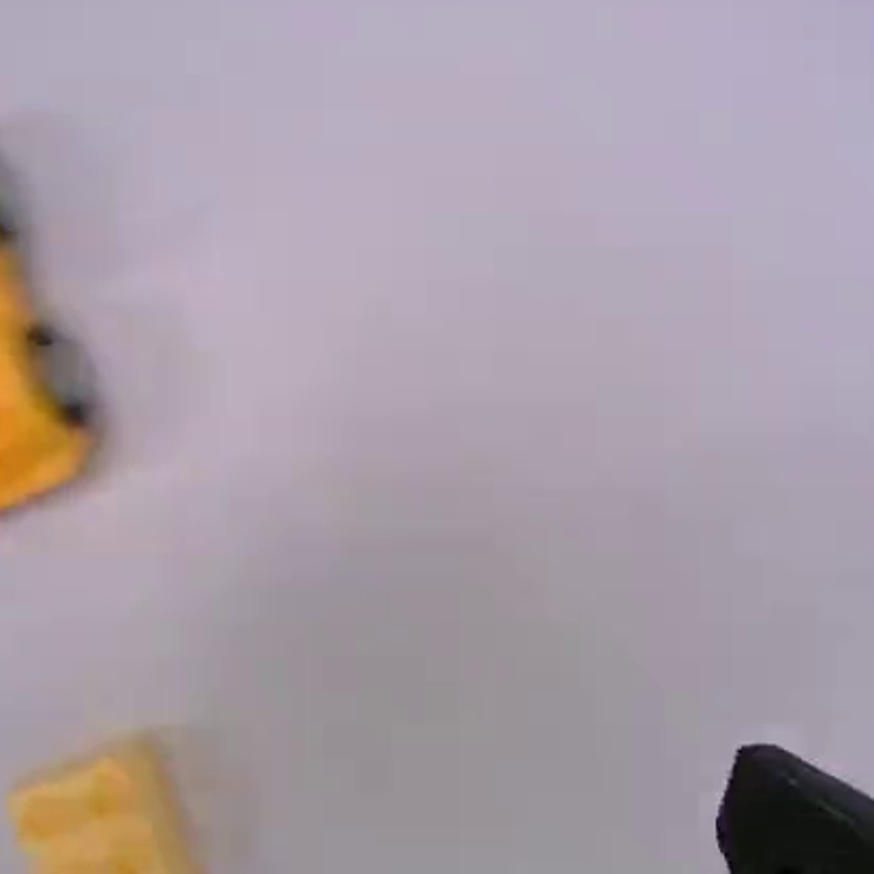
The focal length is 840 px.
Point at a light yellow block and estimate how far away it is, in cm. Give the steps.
Position in the image: (97, 825)
Opposite edges: (34, 873), (181, 815)
Apparent size = √((181 - 34)² + (873 - 815)²) = 158 px
Physical size ≈ 3.7 cm
Distance = focal length × physical size / apparent size = 840 × 3.7 / 158 = 19.7 cm
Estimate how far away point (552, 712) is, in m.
0.214
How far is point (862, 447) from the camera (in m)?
0.207
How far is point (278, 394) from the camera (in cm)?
21.2
